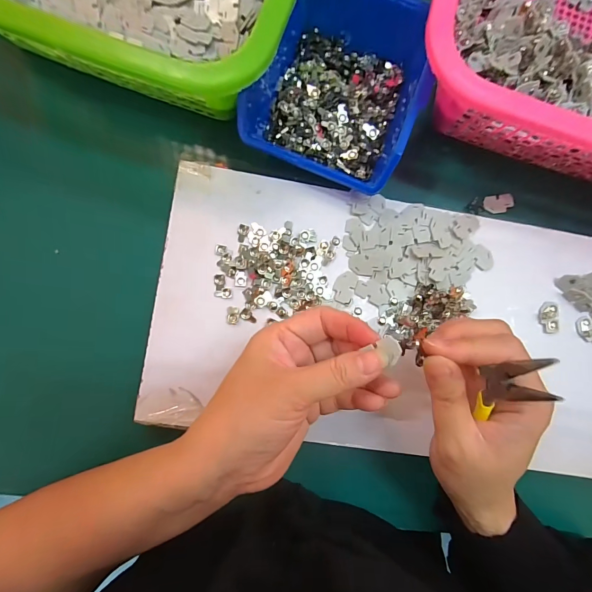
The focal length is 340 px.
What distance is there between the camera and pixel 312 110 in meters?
0.299

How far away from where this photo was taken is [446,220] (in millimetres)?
280

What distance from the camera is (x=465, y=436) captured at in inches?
6.81

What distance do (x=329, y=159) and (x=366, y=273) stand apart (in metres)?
0.100

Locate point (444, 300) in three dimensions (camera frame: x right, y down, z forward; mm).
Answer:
(120, 5, 264)

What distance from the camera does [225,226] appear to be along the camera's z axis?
11.08 inches

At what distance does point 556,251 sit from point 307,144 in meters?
0.229

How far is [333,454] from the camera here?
0.923ft

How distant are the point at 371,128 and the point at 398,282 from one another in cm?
13.0

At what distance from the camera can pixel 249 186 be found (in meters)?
0.287

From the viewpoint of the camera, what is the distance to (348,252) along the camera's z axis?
0.918ft

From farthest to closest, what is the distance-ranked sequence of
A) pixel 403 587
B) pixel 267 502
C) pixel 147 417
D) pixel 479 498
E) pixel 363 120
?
pixel 363 120 > pixel 147 417 > pixel 267 502 > pixel 479 498 > pixel 403 587

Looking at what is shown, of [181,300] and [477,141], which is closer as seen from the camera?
[181,300]

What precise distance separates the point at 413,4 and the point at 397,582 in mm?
371

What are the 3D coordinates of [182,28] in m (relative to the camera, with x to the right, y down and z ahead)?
(-0.085, -0.203, 0.296)

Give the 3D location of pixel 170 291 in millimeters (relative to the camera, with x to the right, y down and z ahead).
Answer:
(-96, -1, 272)

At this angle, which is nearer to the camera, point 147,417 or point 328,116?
point 147,417

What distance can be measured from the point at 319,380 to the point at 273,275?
0.118 metres

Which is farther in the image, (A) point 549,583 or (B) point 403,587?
(A) point 549,583

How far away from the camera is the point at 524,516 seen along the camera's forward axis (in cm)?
22.8

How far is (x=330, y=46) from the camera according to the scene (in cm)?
30.5

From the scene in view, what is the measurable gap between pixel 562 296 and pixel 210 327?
294mm

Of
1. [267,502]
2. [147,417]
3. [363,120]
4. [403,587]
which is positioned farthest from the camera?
[363,120]
